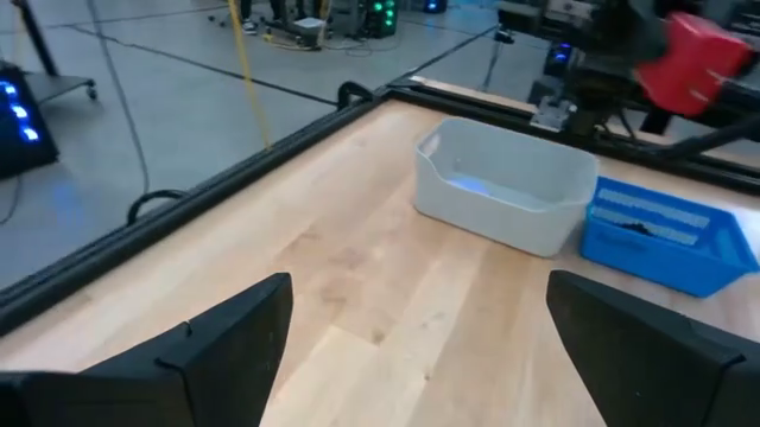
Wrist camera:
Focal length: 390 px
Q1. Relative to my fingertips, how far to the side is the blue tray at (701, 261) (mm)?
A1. 293 right

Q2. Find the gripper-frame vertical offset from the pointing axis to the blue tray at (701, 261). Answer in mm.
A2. 108 down

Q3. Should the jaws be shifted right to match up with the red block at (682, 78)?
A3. Yes.

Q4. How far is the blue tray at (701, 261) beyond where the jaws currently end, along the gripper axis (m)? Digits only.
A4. 0.232

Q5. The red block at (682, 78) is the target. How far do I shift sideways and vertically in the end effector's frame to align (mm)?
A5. 174 right, 56 up

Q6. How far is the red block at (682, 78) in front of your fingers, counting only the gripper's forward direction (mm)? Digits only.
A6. 155

